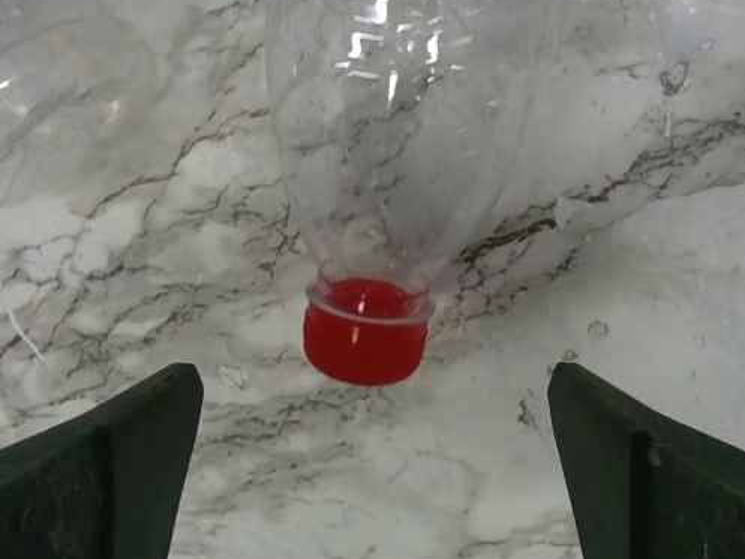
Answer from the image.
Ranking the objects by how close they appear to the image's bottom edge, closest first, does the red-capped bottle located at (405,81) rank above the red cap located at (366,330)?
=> No.
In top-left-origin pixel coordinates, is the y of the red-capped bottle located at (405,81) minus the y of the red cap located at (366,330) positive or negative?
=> Negative.
